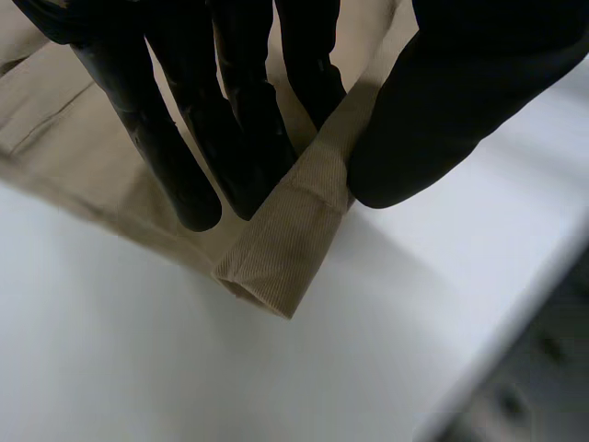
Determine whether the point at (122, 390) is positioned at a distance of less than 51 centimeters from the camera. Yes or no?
yes
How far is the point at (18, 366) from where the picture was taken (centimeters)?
approximately 23.2 centimeters
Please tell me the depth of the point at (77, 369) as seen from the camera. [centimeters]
approximately 23.0 centimeters
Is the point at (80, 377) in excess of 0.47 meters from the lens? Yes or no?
no
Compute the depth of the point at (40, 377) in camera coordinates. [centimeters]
approximately 23.0 centimeters
